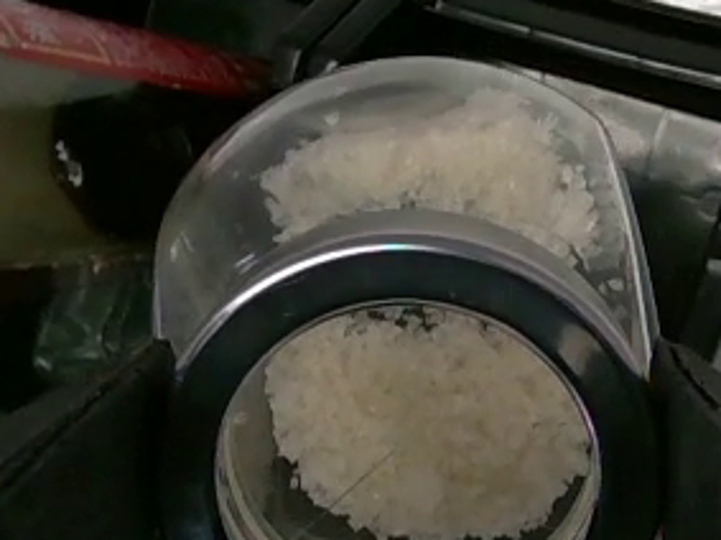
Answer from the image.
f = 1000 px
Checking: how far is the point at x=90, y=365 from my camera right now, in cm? About 31.8 cm
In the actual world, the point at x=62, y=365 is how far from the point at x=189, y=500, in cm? About 19.3 cm
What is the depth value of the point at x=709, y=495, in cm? About 11.5 cm
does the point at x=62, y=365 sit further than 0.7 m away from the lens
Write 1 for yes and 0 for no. 0
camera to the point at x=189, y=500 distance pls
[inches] About 5.5 in
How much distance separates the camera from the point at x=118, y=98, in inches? About 9.7 in
